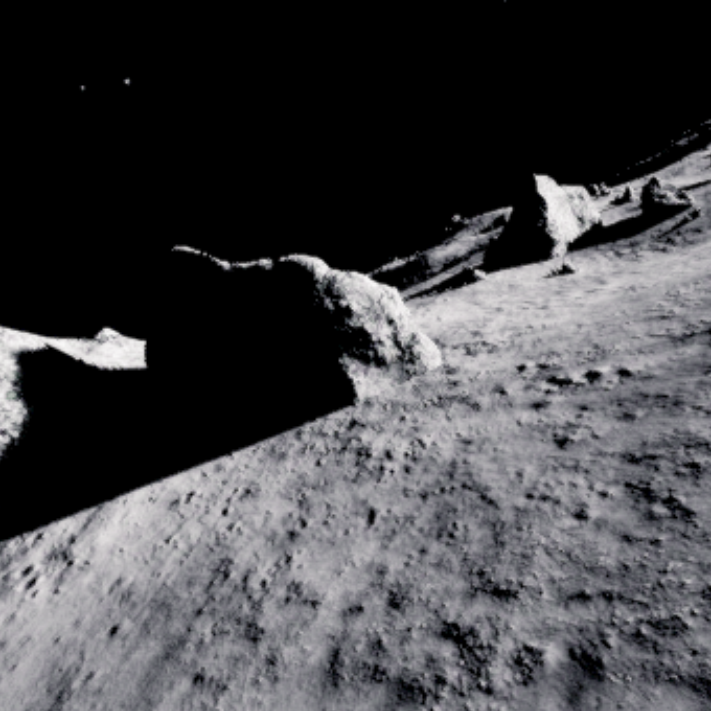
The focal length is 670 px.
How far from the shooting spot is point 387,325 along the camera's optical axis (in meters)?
26.0

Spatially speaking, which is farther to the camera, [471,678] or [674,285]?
[674,285]

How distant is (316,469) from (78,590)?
6791mm

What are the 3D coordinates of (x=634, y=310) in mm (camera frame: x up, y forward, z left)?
(1584, 23648, -10230)

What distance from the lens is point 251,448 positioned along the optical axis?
943 inches

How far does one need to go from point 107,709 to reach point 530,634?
7.68m

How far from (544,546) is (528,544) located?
1.19 feet

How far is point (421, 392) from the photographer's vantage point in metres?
23.5

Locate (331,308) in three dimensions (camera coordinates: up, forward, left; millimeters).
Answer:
(1543, 25096, 724)

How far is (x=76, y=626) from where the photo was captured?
15.5 meters

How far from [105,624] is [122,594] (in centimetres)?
118

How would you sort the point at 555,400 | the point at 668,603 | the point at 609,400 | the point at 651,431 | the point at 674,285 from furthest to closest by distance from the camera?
the point at 674,285 → the point at 555,400 → the point at 609,400 → the point at 651,431 → the point at 668,603

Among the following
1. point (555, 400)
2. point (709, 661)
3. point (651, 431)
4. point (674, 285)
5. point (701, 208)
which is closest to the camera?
point (709, 661)

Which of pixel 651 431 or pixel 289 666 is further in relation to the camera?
pixel 651 431

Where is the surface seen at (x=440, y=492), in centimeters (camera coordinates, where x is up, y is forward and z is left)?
(-311, 1458, -192)

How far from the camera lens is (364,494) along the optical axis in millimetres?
16261

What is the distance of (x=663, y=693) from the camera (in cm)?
646

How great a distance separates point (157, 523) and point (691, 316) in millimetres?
17018

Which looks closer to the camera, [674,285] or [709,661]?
[709,661]

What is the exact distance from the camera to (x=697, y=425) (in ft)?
39.8

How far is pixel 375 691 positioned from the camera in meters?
8.87

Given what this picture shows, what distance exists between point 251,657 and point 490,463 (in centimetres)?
671

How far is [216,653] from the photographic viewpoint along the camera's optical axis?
11.8 m
